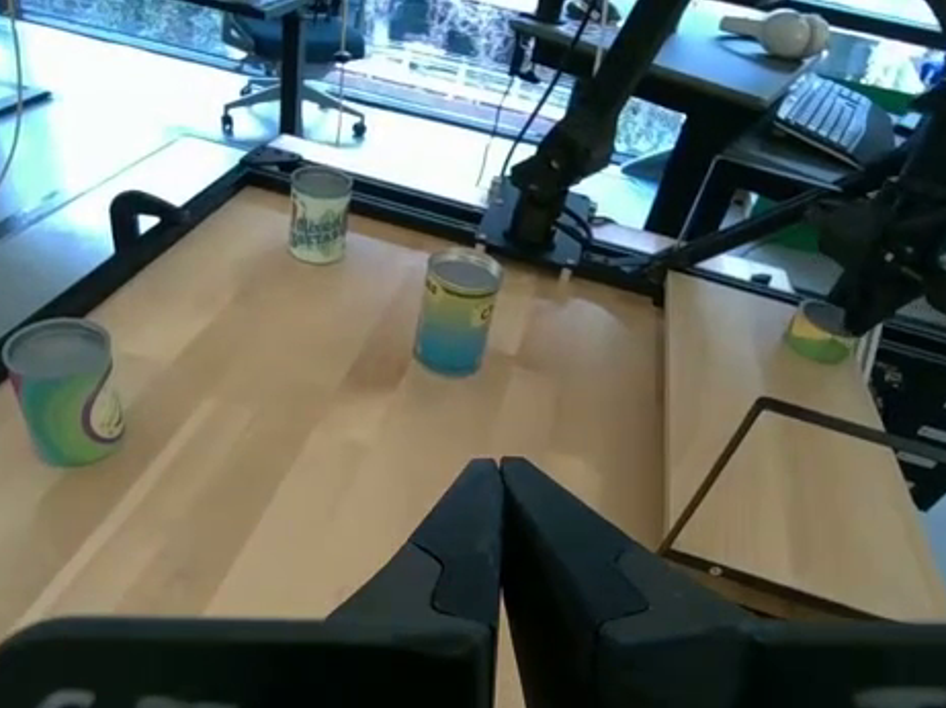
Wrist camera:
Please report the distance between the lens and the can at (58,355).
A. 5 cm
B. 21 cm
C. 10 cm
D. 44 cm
D. 44 cm
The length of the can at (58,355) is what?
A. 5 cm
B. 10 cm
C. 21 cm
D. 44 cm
B. 10 cm
